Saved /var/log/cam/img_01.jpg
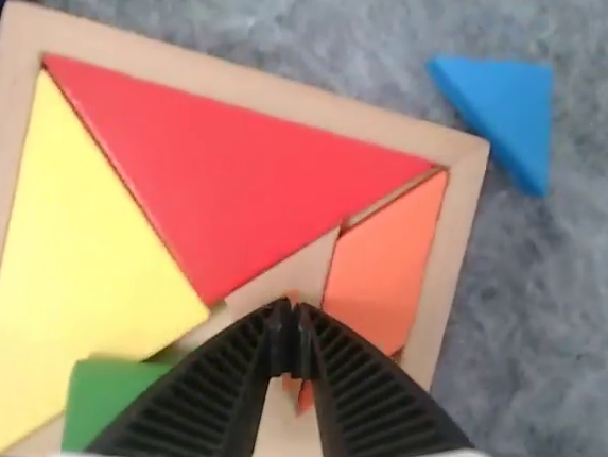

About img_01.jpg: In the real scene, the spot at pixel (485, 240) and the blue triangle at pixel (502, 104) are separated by 1.5 in, point to point.
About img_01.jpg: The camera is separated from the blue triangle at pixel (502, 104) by 5.1 in.
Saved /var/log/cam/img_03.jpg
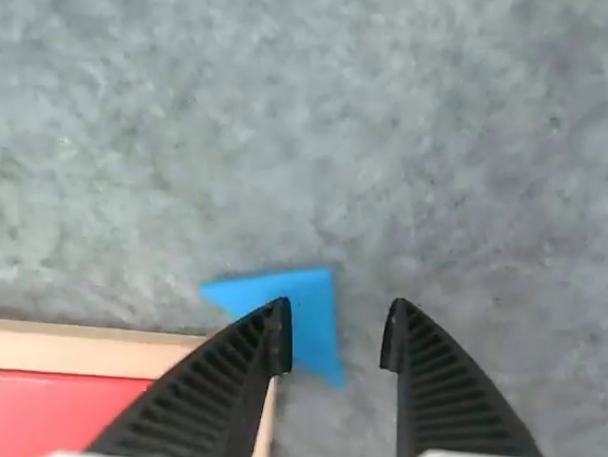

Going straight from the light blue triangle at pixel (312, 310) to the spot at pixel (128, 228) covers 2.2 in.
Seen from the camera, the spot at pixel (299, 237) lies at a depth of 5.4 in.
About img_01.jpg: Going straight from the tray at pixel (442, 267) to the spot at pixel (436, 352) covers 0.9 in.
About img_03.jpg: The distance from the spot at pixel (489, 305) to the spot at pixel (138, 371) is 4.1 in.
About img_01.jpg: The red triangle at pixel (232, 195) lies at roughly 4.8 in from the camera.
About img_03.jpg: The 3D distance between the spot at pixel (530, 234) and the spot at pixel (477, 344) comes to 1.5 in.
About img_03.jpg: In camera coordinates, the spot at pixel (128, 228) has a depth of 5.2 in.
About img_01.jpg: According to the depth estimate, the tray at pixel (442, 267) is 5.2 in from the camera.
